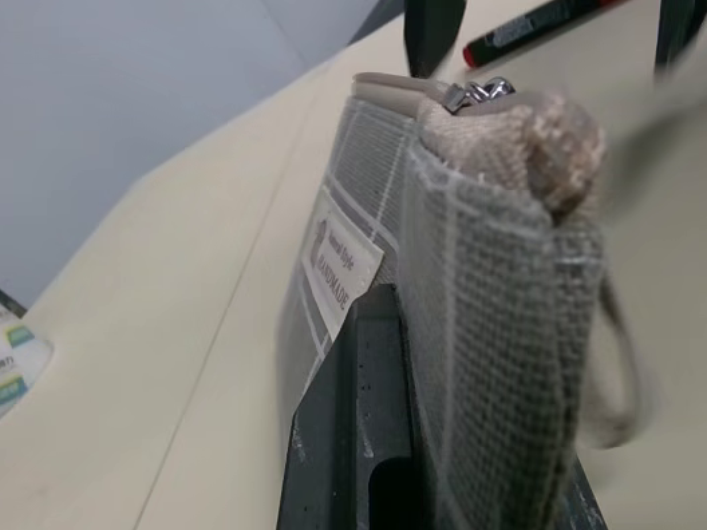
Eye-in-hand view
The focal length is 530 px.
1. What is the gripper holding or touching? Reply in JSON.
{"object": "grey checked fabric zip pouch"}
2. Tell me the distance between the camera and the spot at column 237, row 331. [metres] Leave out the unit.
0.289
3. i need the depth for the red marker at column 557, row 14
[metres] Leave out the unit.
0.325
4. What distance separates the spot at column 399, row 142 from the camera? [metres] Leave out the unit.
0.121
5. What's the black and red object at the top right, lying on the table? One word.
Marker
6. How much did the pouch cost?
I can't tell the pouch's price from this photo.
